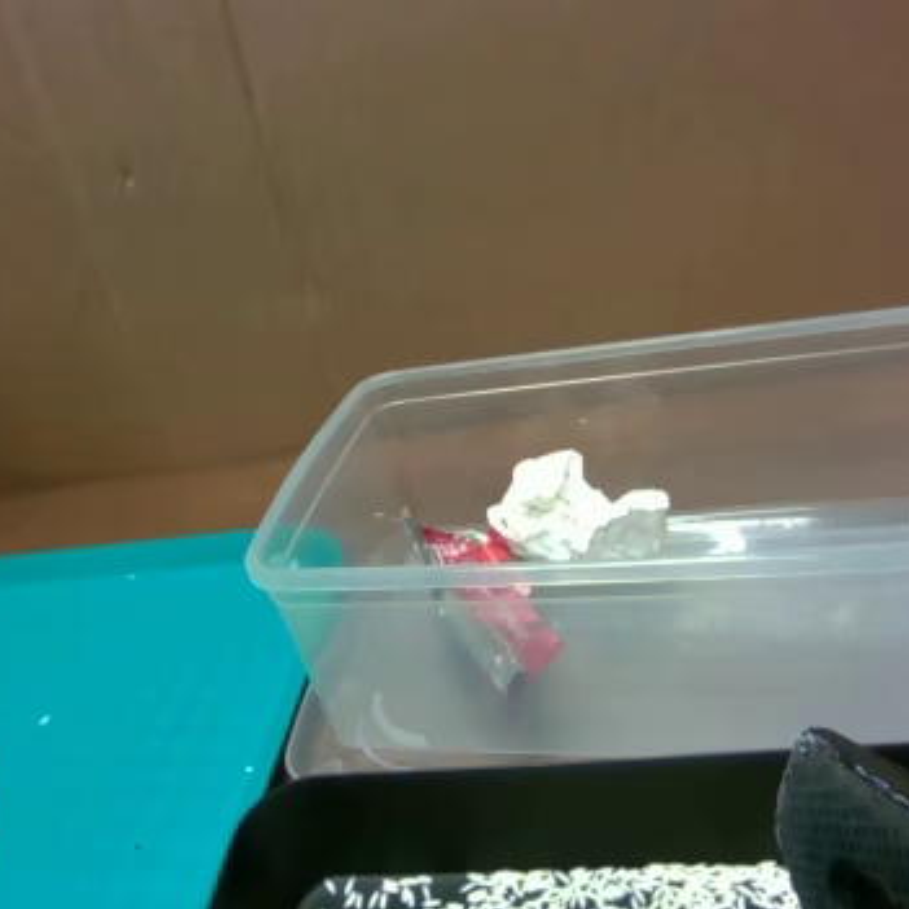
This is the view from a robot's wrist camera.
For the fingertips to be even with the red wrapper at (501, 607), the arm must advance 163 millimetres.
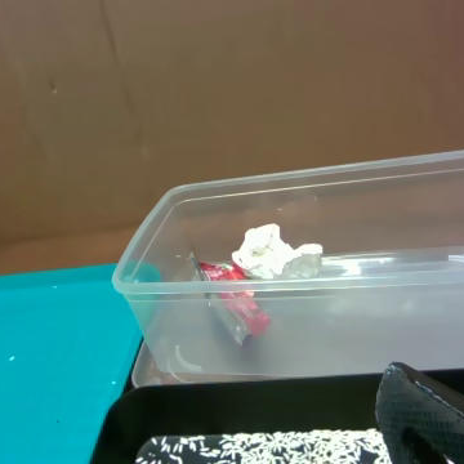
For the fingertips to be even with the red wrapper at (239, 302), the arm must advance 164 millimetres.
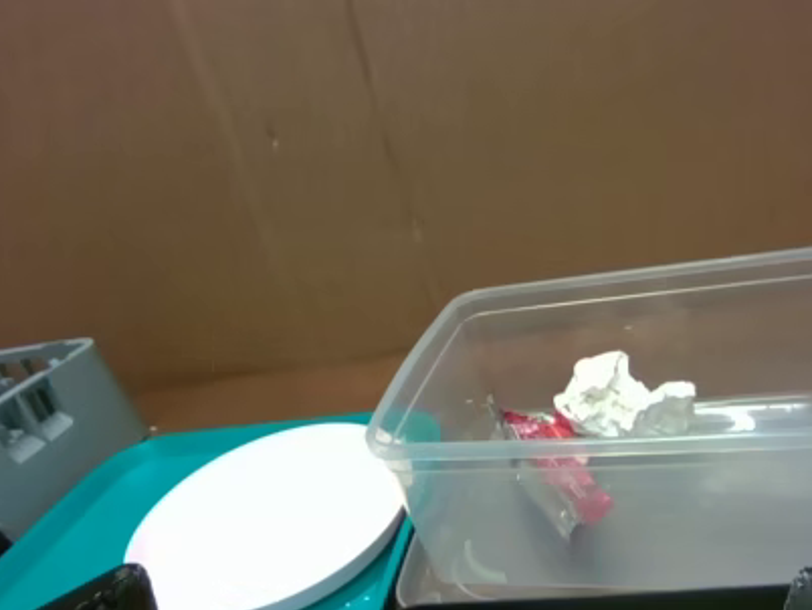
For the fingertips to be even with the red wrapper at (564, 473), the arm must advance 164 millimetres.
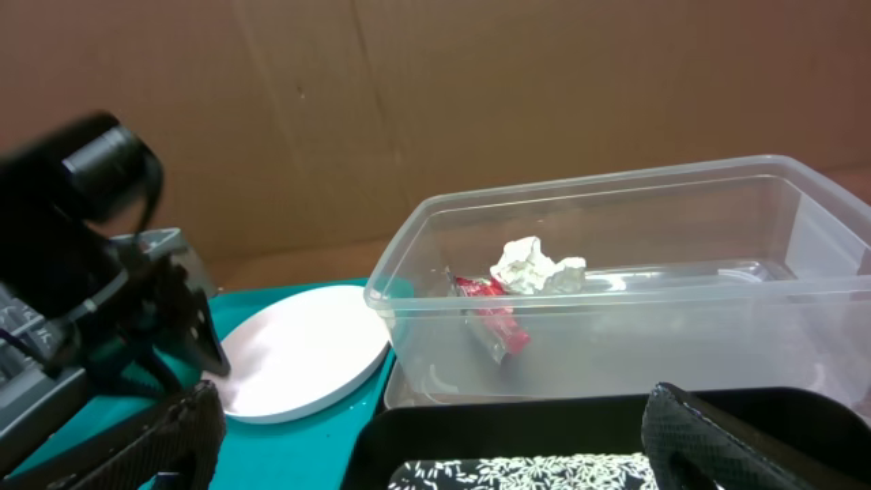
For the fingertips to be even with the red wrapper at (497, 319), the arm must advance 163 millimetres.
